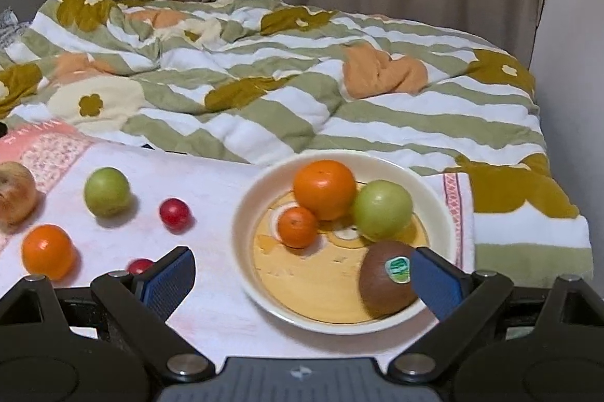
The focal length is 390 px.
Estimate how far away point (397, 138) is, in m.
0.771
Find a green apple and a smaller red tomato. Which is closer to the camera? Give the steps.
Green apple: at (382, 210), depth ≈ 32.8 cm
Smaller red tomato: at (177, 217), depth ≈ 36.3 cm
Depths: 32.8 < 36.3
Answer: green apple
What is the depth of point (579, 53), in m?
0.801
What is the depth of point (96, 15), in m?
1.067
